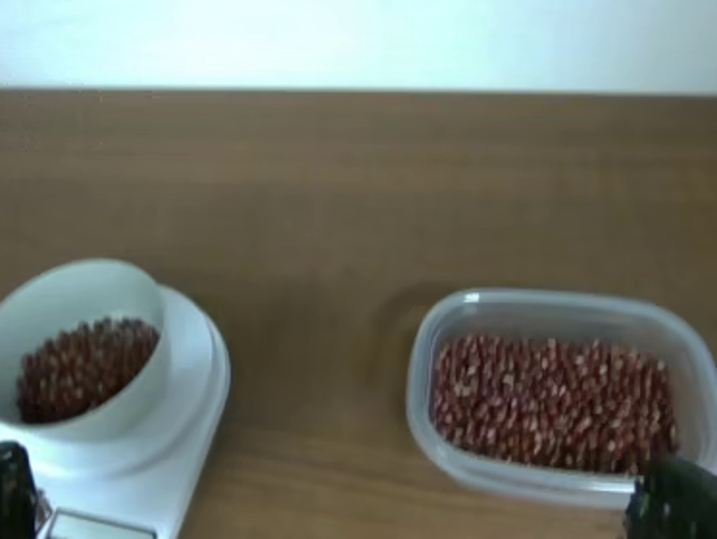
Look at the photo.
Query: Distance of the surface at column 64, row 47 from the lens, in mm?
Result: Estimated at 667mm.
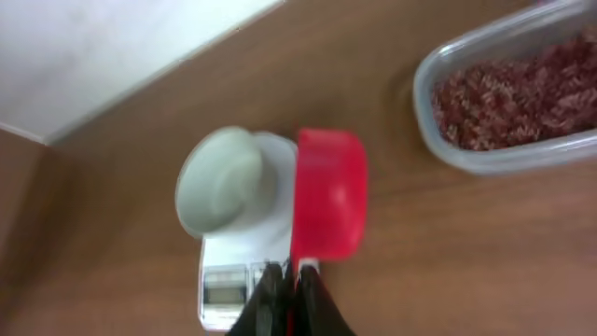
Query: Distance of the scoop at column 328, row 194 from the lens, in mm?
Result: Estimated at 92mm.
